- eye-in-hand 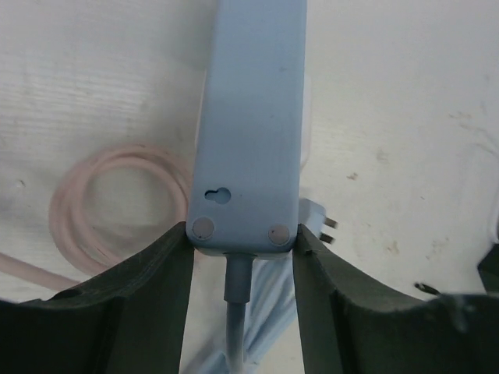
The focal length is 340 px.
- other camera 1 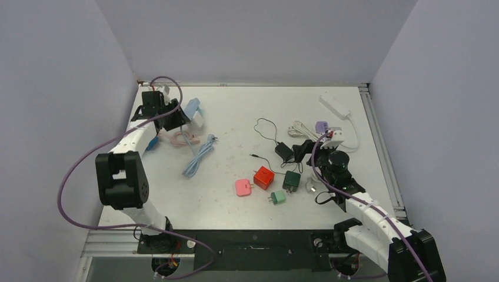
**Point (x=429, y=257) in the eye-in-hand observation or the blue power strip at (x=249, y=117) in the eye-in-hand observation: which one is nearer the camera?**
blue power strip at (x=249, y=117) in the eye-in-hand observation

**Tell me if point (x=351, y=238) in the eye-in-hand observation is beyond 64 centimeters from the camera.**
no

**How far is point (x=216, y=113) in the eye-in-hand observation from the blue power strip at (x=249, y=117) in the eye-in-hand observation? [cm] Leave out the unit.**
1.4

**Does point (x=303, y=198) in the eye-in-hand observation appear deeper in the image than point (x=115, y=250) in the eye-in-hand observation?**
yes

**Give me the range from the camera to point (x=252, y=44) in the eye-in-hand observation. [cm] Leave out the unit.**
14.4

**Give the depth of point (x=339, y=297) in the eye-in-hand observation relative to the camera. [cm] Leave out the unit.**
6.8

